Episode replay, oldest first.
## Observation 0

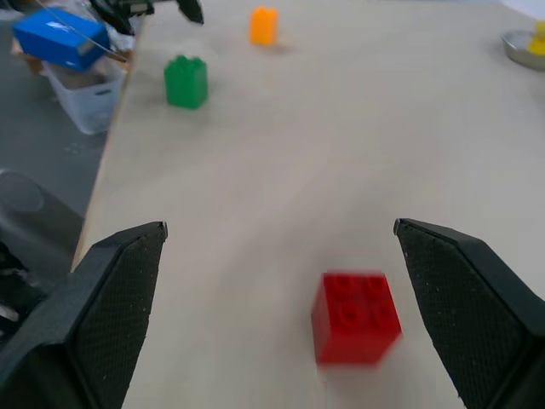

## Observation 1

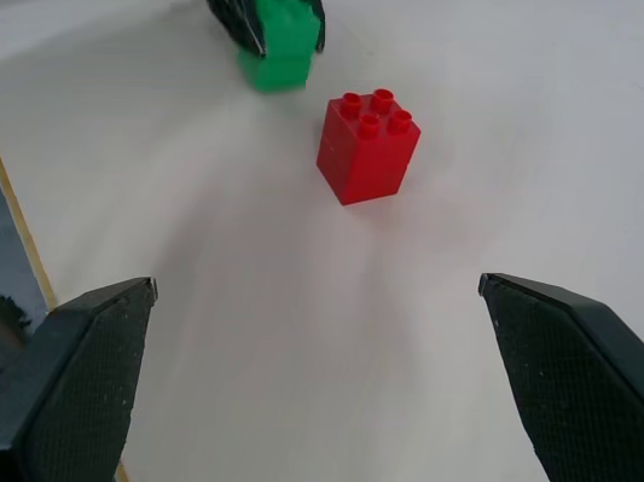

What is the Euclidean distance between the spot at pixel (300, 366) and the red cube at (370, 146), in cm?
9.7 centimeters.
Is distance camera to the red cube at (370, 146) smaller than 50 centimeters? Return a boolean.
True
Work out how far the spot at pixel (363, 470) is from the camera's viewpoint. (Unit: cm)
15.5 centimeters.
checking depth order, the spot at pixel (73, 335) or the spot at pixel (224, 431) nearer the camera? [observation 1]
The spot at pixel (73, 335).
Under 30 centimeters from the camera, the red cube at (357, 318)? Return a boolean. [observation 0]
True
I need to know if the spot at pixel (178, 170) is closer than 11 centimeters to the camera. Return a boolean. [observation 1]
False
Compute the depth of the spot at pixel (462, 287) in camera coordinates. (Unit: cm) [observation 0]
7.0 centimeters.
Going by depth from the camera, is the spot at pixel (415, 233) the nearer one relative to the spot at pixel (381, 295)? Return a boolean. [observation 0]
True
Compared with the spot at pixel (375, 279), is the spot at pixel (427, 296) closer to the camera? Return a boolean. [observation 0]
True
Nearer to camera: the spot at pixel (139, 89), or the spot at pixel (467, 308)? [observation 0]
The spot at pixel (467, 308).
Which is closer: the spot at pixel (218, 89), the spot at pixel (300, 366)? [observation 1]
The spot at pixel (300, 366).
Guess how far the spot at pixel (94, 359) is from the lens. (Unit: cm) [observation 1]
7.0 centimeters.
